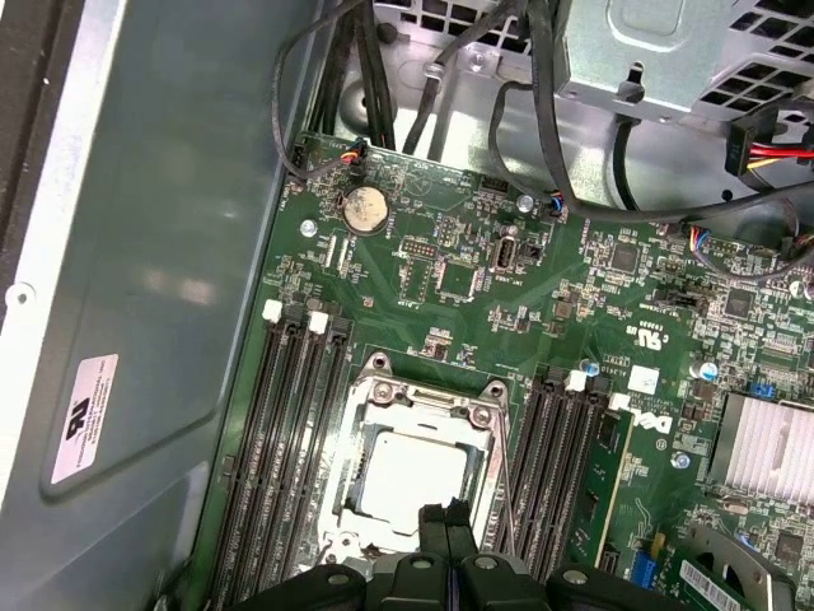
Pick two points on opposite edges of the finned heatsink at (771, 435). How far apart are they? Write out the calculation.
Physical size ≈ 4.1 cm
Edge pixels: (760, 493), (778, 404)
Apparent size = √((778 − 760)² + (493 − 404)²) = 91 px
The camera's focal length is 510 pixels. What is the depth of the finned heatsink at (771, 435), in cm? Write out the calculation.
Depth = focal length × physical size / apparent size = 510 × 4.1 / 91 = 23.0 cm
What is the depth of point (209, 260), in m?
0.177
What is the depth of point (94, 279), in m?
0.113
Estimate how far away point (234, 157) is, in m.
0.177
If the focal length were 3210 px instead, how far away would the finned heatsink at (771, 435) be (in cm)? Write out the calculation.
Depth = focal length × physical size / apparent size = 3210 × 4.1 / 91 = 144.6 cm
